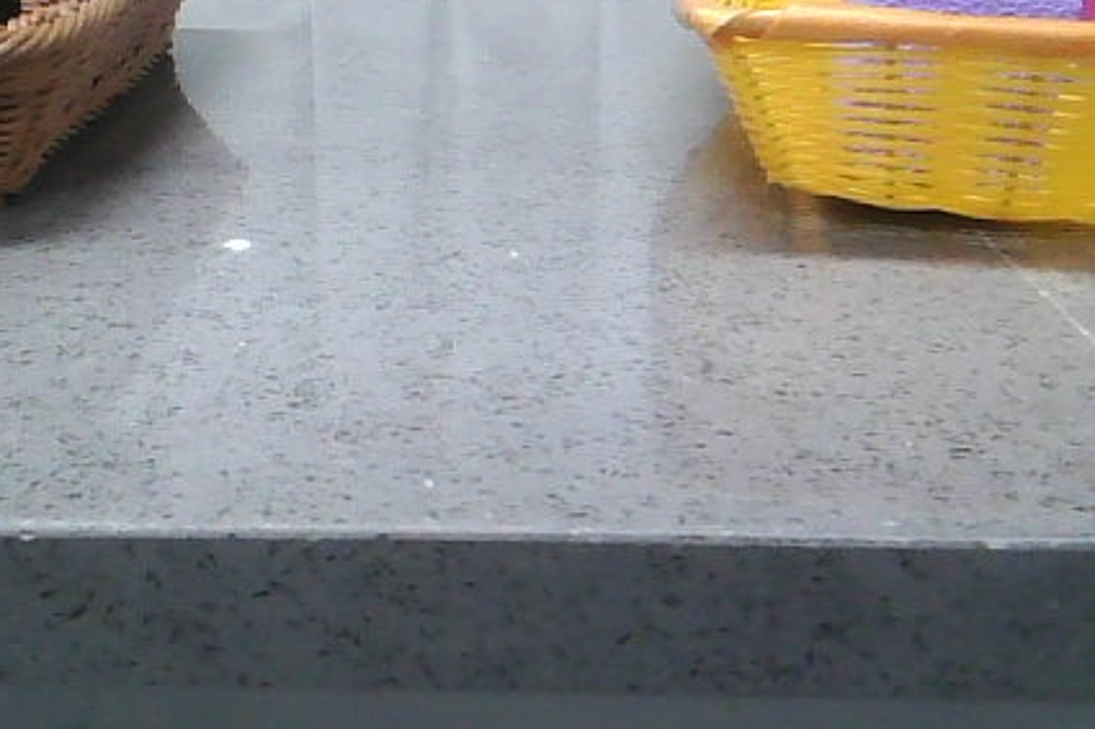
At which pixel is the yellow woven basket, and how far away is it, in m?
(959, 114), 0.359 m
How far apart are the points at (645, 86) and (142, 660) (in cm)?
66.1
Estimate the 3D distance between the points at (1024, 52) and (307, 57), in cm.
59.1
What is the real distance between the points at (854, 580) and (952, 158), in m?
0.17
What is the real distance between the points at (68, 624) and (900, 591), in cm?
16.8
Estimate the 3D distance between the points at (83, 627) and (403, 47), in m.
0.64
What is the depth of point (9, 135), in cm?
39.8
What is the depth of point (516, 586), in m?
0.25
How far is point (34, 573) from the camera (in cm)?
25.5
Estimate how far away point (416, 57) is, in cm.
85.4
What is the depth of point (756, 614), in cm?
25.5
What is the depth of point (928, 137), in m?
0.37
